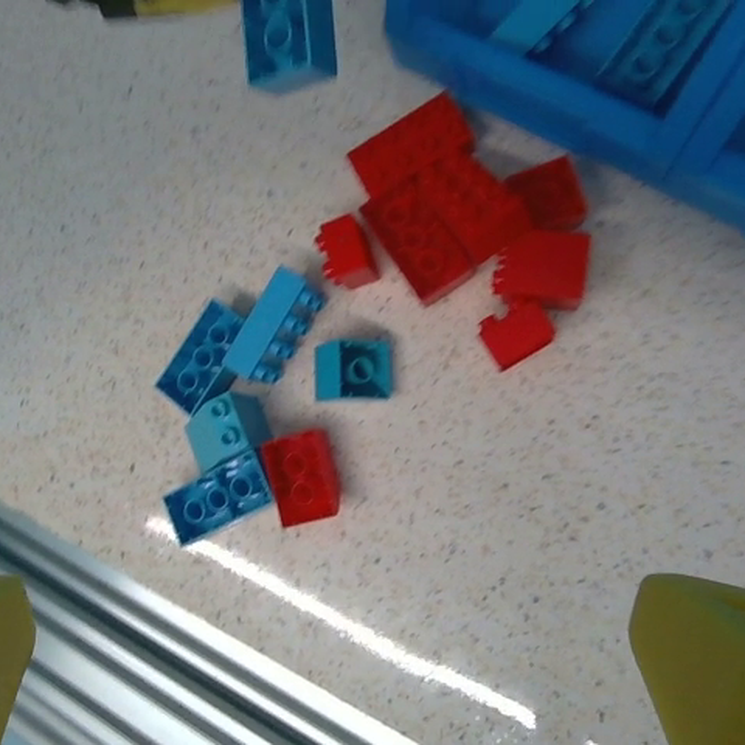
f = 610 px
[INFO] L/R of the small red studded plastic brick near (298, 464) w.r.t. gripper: Left.
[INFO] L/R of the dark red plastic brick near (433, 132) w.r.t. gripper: Right.
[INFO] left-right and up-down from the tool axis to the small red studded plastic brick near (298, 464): Left by 1.4cm / down by 11.5cm.
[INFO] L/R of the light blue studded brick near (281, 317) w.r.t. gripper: Left.
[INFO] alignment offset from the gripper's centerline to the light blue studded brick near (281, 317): Left by 2.3cm / down by 4.4cm.
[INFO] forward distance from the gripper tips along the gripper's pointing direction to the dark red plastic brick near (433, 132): 28.2cm.
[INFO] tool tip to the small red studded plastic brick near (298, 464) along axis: 20.7cm.
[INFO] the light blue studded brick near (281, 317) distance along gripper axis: 24.2cm.
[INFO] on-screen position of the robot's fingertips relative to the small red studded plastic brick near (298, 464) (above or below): Below.
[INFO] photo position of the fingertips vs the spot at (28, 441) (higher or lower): Lower.
